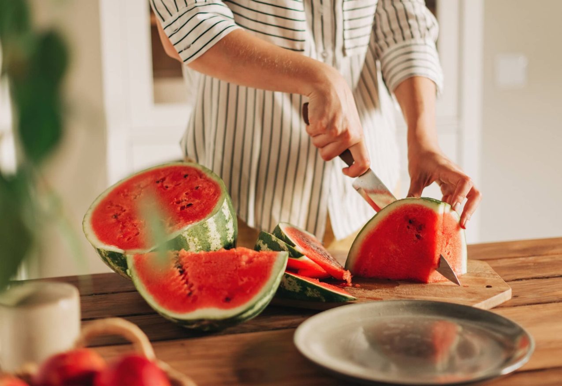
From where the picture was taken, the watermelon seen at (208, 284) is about 119 cm away.
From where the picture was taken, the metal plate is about 109 cm away.
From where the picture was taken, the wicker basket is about 95 cm away.
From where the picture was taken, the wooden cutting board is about 132 cm away.
